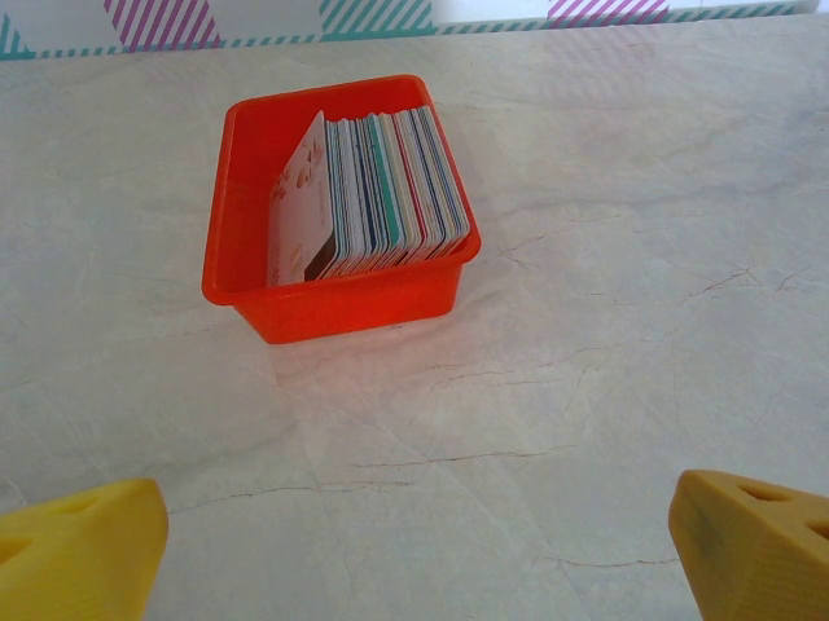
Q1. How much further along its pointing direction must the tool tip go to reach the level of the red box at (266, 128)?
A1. It's 197 mm.

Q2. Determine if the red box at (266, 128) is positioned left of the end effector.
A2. Yes.

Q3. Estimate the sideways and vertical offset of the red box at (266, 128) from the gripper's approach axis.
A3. You'd move 73 mm left and 43 mm up.

